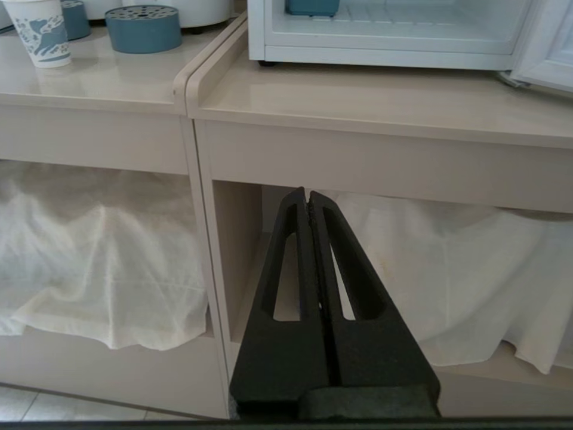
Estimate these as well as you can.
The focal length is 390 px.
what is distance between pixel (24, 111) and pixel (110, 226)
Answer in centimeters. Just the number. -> 29.6
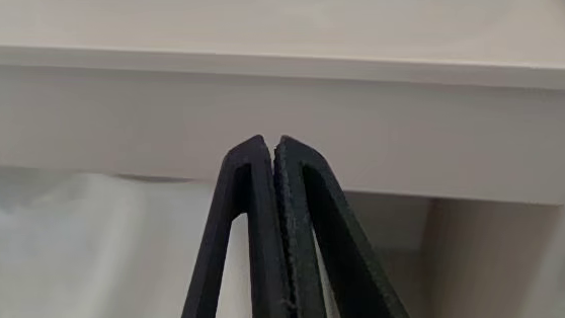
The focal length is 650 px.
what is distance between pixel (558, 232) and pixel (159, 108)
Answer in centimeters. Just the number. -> 29.0
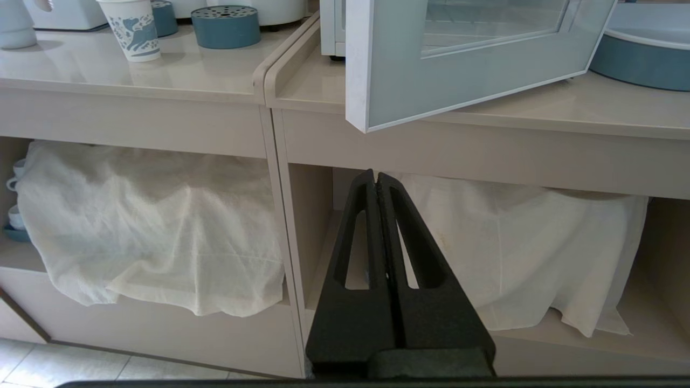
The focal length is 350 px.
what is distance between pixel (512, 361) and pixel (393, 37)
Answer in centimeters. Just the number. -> 78.1
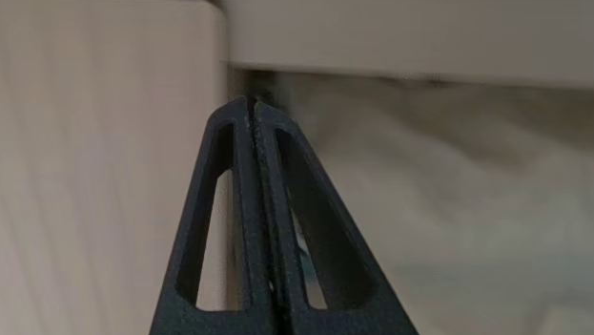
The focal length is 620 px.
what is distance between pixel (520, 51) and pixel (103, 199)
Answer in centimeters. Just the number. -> 42.2
